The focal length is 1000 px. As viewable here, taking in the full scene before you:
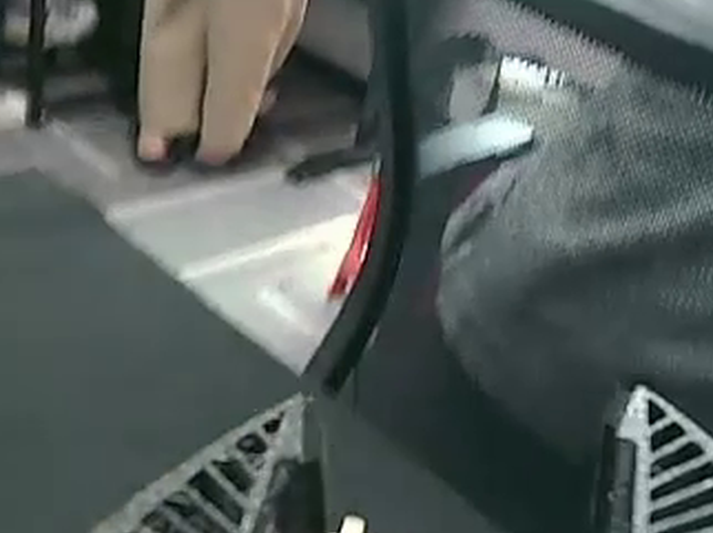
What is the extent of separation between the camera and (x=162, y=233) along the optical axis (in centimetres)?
192.7

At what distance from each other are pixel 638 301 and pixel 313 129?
6.165 ft

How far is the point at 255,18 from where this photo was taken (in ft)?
6.464

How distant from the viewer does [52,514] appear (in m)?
0.432

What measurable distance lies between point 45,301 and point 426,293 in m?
0.273

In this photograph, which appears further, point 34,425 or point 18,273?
point 18,273

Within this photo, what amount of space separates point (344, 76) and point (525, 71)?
2022 millimetres

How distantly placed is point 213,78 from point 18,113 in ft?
1.433

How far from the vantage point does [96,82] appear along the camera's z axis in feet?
7.808

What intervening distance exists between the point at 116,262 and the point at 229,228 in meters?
1.403

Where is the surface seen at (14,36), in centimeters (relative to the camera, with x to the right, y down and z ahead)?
(-73.2, -49.4, 218.8)

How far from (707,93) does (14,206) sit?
15.77 inches

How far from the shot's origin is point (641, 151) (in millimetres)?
538

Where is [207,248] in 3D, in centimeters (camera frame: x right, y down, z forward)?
(-28.2, -3.4, 191.0)

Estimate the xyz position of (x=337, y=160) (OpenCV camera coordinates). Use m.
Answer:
(-0.042, -0.241, 2.275)

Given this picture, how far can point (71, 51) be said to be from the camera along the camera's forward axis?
240.7 cm

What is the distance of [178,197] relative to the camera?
6.708ft

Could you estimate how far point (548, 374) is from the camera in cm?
64.2

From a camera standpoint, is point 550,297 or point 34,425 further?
point 550,297

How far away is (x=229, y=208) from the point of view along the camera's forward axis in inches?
80.23
